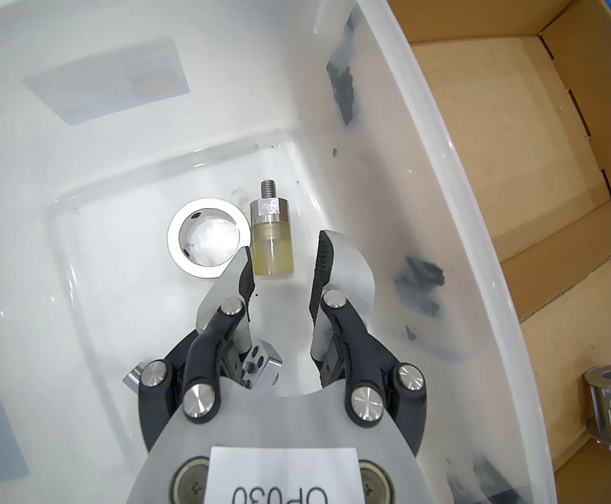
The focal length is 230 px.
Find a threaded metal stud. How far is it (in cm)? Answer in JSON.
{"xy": [271, 233], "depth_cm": 13.4}
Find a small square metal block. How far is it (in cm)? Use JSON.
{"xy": [261, 363], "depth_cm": 12.9}
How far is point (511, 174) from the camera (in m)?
0.194
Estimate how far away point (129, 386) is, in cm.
13.1
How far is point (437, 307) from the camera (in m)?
0.094
